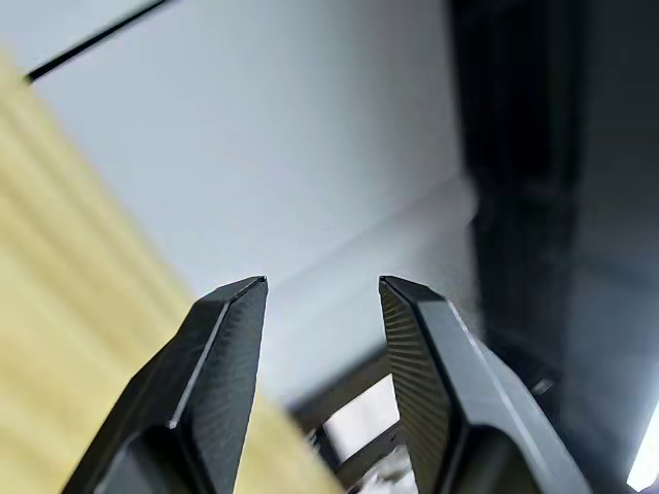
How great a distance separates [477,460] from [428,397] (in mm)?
13

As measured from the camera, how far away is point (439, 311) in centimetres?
6.8

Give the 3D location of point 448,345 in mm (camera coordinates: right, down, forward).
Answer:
(23, 16, 61)

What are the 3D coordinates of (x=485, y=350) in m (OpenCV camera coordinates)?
(0.031, 0.017, 0.061)

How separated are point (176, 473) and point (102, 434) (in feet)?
0.048

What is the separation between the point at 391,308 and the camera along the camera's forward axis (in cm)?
8.4

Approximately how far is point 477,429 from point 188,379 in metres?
0.050

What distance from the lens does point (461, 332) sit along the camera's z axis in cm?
6.3

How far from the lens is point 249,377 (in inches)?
3.29

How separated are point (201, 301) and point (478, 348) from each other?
6.0cm

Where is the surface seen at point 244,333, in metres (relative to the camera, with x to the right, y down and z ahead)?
(-0.021, 0.017, 0.079)

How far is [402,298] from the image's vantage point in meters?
0.075

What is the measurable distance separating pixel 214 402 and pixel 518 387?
57 millimetres

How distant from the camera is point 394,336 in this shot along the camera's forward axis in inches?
3.25

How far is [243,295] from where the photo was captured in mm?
78

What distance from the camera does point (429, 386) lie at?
61 mm

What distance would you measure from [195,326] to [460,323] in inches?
2.19

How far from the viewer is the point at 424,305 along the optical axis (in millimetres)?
69
